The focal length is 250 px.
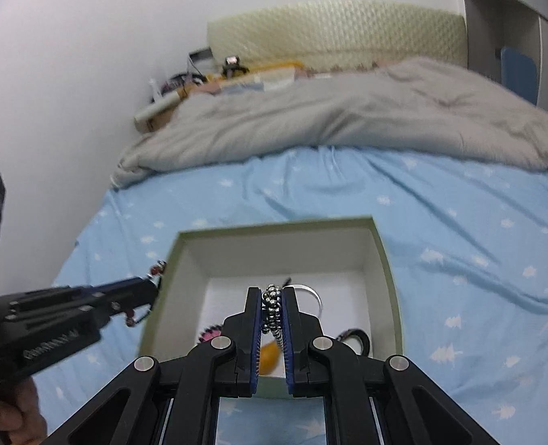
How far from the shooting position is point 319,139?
58.4cm

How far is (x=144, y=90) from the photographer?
130.3 cm

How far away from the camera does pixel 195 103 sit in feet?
3.174

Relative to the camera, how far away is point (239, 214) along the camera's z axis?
0.468m

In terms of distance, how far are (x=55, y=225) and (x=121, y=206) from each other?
550mm

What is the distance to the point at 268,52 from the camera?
1.290 meters

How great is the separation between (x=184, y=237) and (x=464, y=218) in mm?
462

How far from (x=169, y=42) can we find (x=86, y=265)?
167.6 centimetres

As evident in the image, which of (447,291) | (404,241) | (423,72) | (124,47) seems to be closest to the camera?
(447,291)

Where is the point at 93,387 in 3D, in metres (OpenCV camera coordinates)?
(-0.277, 0.252, 0.242)

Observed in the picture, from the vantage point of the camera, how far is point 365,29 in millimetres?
1083

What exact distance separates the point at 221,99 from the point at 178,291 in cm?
90.9

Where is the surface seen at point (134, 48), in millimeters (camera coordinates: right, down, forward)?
(-885, -1136, 1119)

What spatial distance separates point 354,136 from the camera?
546mm

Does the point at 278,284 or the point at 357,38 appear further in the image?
the point at 357,38

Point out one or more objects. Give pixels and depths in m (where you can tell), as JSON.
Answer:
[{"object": "black patterned ring", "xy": [358, 335]}, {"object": "silver ball chain", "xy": [272, 305]}, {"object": "open box", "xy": [281, 250], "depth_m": 0.309}]

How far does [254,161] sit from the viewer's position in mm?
603

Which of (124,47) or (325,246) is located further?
(124,47)
